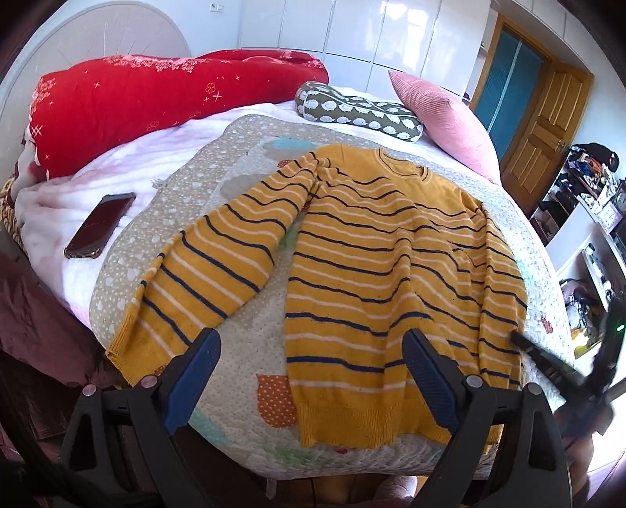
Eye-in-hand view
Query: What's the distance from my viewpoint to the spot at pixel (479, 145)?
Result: ~53 cm.
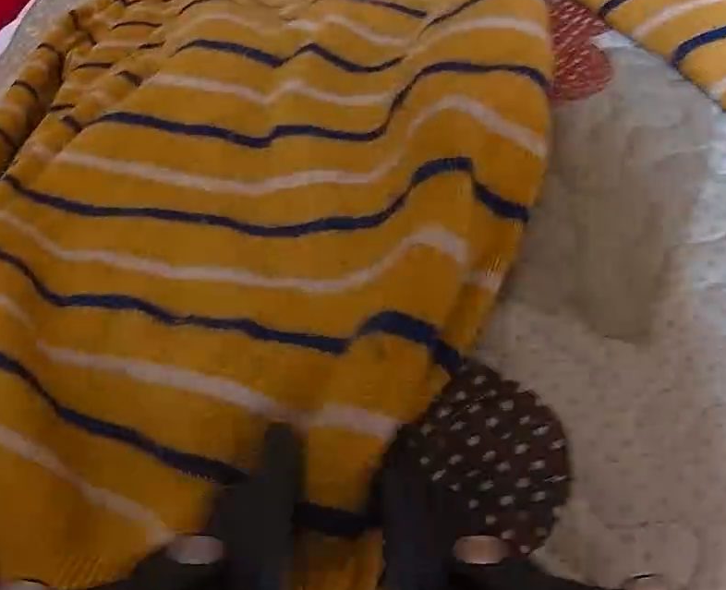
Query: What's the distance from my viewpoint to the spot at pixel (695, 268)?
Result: ~13 cm.
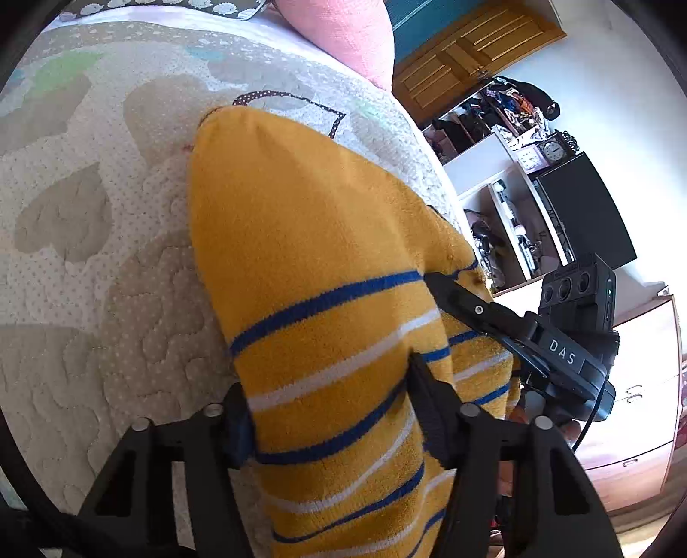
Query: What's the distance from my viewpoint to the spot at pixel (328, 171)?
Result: ~12 cm.
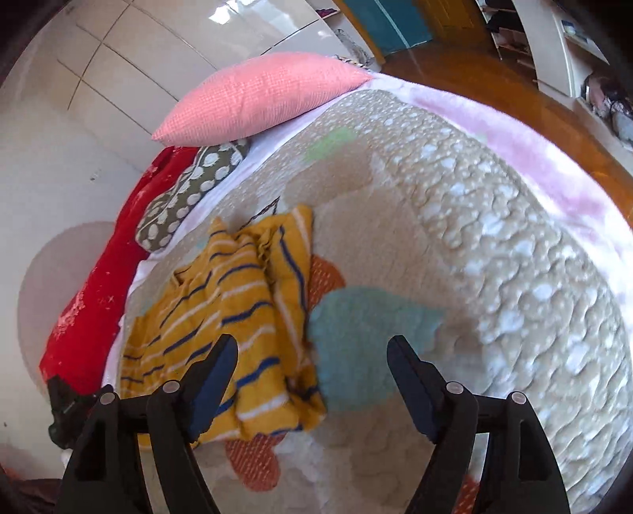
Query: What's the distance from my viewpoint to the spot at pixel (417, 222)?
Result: ~16 cm.
